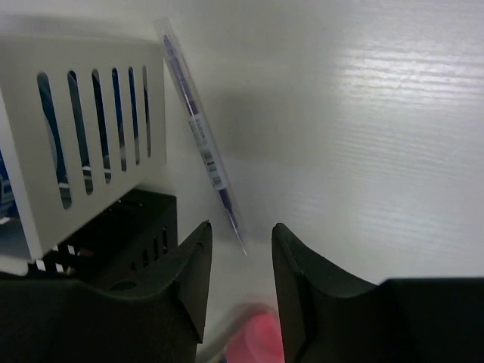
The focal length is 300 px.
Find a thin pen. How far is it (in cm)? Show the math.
Location: (198, 133)
Edges: (160, 19), (246, 253)
Size in pixels = √((246 − 160)² + (253 − 19)²) = 249 px
True size ≈ 15.7 cm
Distance = focal length × true size ÷ size in pixels = 300 × 15.7 ÷ 249 = 18.9 cm
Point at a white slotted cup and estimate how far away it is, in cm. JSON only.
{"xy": [91, 129], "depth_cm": 12.1}
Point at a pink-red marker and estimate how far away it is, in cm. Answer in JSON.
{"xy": [253, 342], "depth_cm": 20.5}
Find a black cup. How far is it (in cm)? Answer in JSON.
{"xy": [125, 234], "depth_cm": 16.1}
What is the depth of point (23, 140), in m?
0.09
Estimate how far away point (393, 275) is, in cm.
19.8
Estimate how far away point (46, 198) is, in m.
0.10
